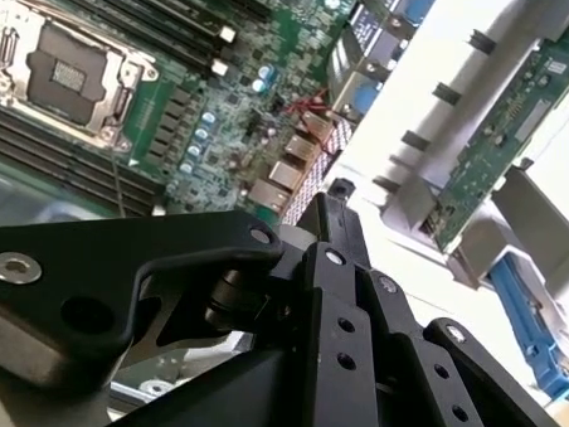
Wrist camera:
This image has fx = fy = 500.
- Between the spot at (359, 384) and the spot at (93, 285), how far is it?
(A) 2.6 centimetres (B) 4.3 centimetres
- B
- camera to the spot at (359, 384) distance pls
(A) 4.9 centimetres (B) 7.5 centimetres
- B
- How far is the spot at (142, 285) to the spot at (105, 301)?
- 1.1 centimetres
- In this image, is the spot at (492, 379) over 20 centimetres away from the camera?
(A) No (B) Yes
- A
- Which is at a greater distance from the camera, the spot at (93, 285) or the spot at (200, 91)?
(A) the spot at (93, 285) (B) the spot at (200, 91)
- B
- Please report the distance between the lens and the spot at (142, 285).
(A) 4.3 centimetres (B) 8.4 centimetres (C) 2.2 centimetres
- B
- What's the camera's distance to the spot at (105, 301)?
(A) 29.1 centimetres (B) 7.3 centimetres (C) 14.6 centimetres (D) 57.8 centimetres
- B
